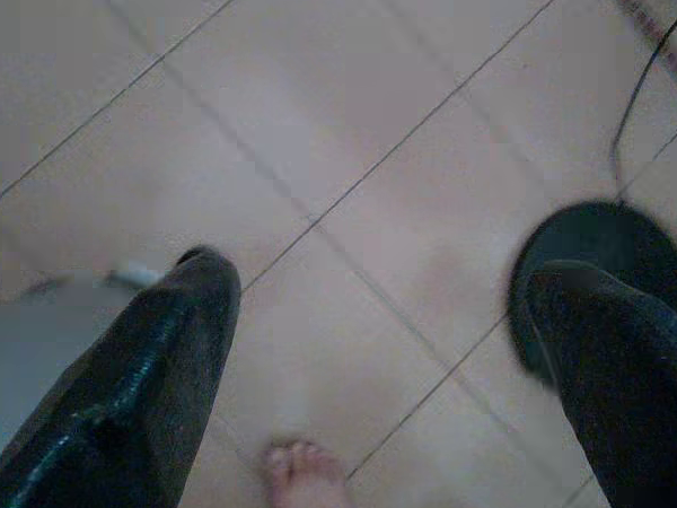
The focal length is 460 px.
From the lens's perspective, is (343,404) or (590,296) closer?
(590,296)

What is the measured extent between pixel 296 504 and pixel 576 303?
0.647 meters

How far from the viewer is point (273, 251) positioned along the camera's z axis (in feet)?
2.144

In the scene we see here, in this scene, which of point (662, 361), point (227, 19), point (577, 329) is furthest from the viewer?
point (227, 19)

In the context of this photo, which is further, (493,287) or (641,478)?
(493,287)

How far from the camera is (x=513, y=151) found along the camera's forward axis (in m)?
0.729

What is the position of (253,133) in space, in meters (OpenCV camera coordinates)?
(-0.120, -0.170, 0.645)

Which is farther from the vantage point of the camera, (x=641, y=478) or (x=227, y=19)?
(x=227, y=19)

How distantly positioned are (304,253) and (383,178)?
6.38 inches

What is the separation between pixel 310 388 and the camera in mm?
661

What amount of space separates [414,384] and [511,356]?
164 millimetres

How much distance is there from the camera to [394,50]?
688mm

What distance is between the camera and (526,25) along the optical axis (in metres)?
0.736

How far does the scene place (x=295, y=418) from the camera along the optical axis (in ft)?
2.149

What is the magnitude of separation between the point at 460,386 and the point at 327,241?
0.304 m

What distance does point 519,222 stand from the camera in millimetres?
724

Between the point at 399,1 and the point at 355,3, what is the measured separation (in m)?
0.071

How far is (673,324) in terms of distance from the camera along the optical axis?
0.065 meters

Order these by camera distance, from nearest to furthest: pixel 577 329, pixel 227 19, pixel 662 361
pixel 662 361, pixel 577 329, pixel 227 19

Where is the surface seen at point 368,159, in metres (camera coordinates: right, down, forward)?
(0.045, -0.140, 0.679)

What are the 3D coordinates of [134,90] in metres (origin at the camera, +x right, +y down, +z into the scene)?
(-0.273, -0.219, 0.614)

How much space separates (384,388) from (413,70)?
483 millimetres

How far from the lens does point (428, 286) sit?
2.279 ft
